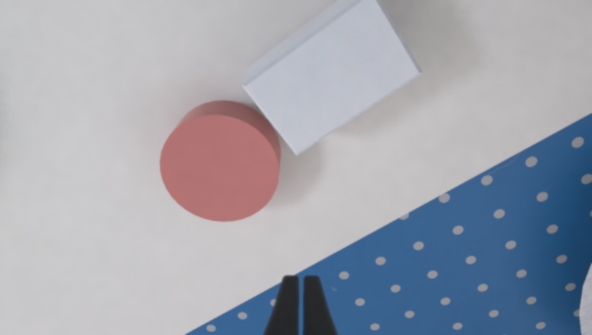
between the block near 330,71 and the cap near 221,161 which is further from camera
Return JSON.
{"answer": "cap"}
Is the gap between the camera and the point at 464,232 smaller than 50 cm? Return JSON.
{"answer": true}
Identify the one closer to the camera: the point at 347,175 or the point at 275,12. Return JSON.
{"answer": "point at 275,12"}
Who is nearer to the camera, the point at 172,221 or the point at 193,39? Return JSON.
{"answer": "point at 193,39"}
